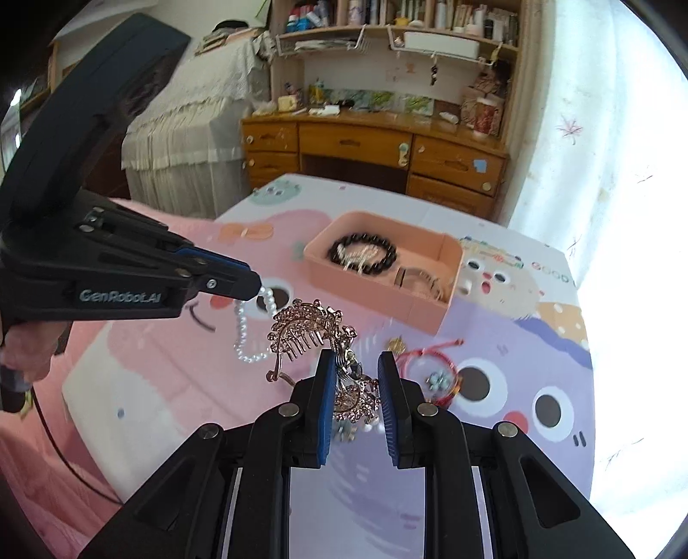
Prompt: quick check: the point at (345, 437) or the gold comb tiara seen at (310, 327) closer to cam? Answer in JSON.
Response: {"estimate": "gold comb tiara seen at (310, 327)"}

Prompt: Can you tell how far the point at (432, 351) is from the camera in centimetres? Answer in JSON.
Response: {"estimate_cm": 26.5}

Prompt: Assess if the point at (385, 327) is at a larger distance from the camera than the point at (302, 377). Answer in JSON.
Response: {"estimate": true}

Prompt: What's the distance to the point at (383, 290) from the camera position in centimetres? Answer in JSON.
Response: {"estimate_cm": 27.5}

Prompt: Which lies at a shorter distance from the camera: the point at (532, 477) or the point at (471, 315)? Answer in JSON.
Response: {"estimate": "point at (532, 477)"}

